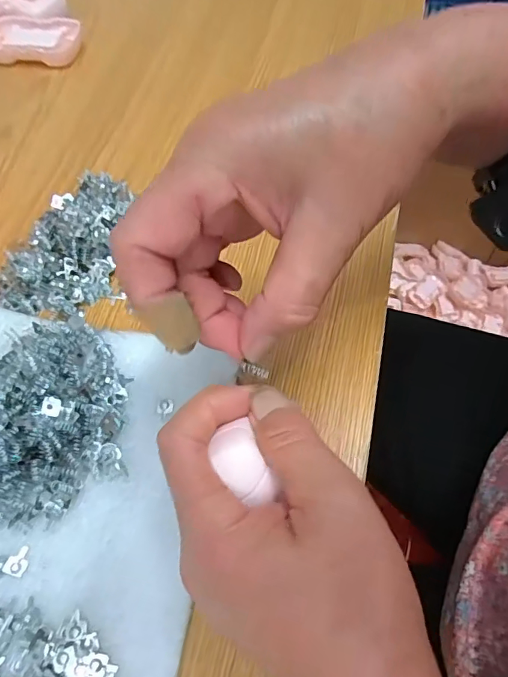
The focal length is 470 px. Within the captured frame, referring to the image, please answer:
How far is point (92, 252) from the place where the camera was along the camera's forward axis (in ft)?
1.102

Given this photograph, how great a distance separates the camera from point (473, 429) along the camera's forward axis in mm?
446

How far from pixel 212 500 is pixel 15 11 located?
1.844 ft

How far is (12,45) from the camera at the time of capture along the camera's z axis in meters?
0.477

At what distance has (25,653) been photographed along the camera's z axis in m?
0.213

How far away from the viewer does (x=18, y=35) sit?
19.10 inches

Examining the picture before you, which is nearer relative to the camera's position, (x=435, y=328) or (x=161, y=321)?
(x=161, y=321)

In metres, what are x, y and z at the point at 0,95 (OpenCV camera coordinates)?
(-0.237, -0.226, 0.465)

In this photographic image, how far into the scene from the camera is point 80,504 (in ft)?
0.818

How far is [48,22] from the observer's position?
0.494 metres

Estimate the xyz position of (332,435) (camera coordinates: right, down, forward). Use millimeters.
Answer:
(46, 58, 273)

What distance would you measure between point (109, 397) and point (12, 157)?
0.267 metres

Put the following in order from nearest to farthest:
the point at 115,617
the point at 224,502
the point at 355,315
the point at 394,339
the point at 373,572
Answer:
1. the point at 373,572
2. the point at 224,502
3. the point at 115,617
4. the point at 355,315
5. the point at 394,339

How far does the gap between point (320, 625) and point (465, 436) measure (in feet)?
1.171

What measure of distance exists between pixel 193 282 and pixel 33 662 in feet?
0.633

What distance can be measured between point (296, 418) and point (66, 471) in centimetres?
14.2

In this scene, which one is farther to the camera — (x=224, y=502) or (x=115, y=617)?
(x=115, y=617)

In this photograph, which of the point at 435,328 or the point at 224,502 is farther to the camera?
the point at 435,328

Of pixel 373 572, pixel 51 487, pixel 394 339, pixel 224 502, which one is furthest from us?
pixel 394 339

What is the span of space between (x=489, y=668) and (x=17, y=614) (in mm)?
268

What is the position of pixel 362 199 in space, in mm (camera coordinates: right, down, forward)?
(37, -47, 166)

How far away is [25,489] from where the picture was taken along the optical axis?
0.813 feet

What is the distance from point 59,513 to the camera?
24.7 centimetres
